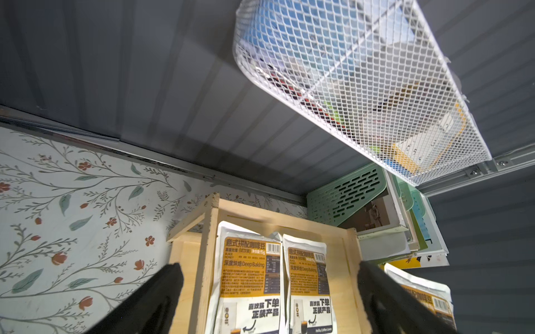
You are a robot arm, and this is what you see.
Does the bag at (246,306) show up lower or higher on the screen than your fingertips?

lower

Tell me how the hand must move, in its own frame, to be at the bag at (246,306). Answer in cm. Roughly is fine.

2 to the left, 12 down and 5 forward

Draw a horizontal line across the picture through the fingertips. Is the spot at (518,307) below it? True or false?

true

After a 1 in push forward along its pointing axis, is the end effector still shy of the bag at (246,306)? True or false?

true

